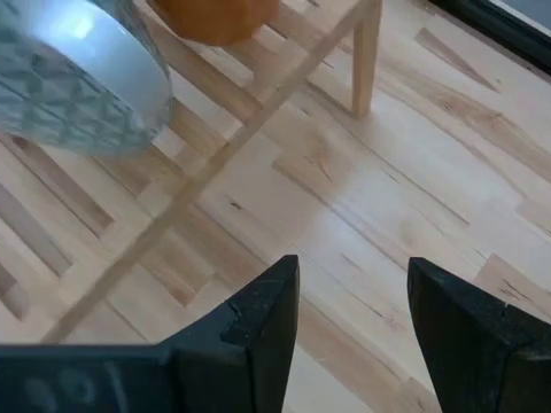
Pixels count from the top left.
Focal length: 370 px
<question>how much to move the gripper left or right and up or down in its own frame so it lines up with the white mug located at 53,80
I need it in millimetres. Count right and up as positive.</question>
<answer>(-102, 53)</answer>
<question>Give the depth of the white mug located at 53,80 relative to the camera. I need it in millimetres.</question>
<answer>125</answer>
